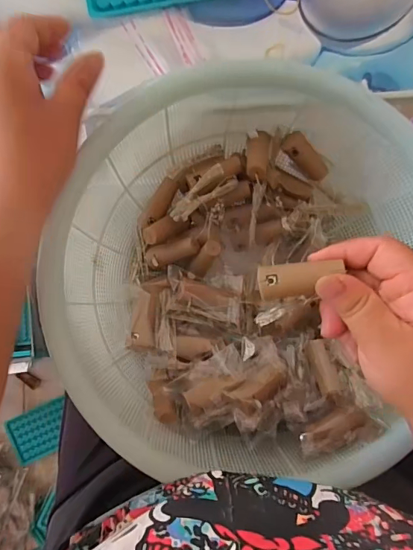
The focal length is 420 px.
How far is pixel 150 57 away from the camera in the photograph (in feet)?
1.22

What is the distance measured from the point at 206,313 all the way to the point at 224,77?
19.6cm

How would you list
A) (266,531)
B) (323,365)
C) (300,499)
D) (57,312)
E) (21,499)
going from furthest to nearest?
1. (21,499)
2. (323,365)
3. (57,312)
4. (300,499)
5. (266,531)

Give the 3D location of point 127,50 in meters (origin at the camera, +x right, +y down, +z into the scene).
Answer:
(-0.070, -0.194, 0.370)

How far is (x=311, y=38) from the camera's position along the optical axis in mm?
382

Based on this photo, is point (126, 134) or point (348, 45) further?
point (348, 45)

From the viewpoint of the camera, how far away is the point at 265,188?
1.282 ft

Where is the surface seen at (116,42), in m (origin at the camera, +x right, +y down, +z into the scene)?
(-0.079, -0.202, 0.371)

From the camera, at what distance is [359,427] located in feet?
1.09

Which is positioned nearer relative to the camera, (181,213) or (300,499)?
(300,499)

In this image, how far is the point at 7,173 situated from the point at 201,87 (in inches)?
6.86

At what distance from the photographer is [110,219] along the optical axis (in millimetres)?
377

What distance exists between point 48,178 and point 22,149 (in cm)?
2.4

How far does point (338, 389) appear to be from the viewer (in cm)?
33.8

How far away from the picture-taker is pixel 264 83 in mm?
358

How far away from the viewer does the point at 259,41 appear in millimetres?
379

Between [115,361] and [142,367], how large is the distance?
2.5cm

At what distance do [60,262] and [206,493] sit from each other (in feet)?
0.62

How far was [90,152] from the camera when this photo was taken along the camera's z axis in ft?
1.01

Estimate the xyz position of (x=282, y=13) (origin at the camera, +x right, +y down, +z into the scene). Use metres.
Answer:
(0.065, -0.229, 0.384)

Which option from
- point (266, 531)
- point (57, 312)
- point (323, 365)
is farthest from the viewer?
point (323, 365)

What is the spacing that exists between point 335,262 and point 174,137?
0.20 meters

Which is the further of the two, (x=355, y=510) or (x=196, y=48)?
(x=196, y=48)
